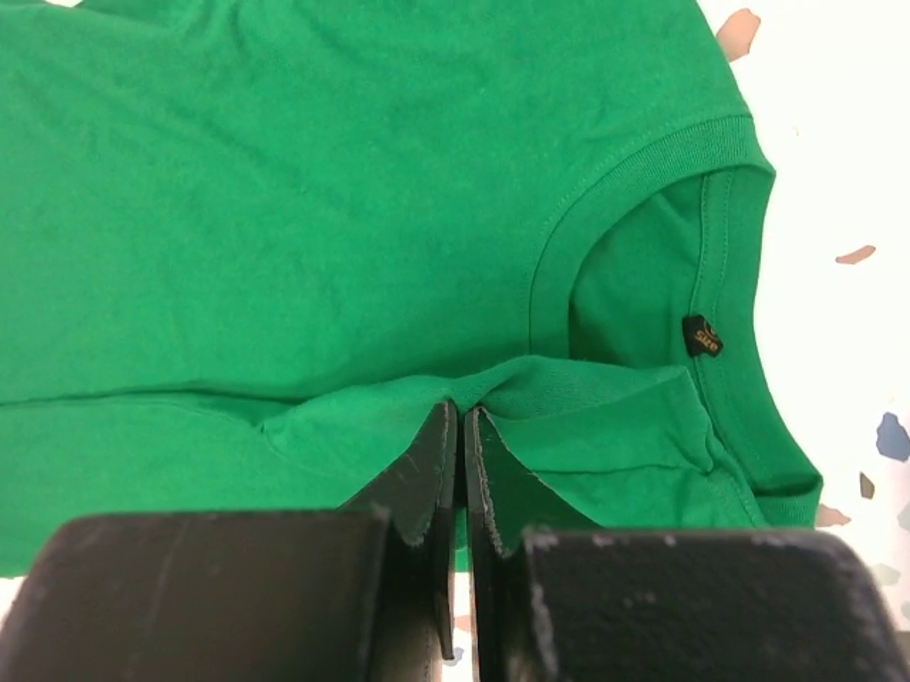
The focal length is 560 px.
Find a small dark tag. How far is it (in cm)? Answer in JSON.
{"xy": [700, 334], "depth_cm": 22.9}
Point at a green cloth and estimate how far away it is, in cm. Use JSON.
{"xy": [299, 220], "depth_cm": 26.1}
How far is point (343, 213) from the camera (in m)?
0.256
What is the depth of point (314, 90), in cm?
24.5
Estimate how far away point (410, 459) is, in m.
0.102
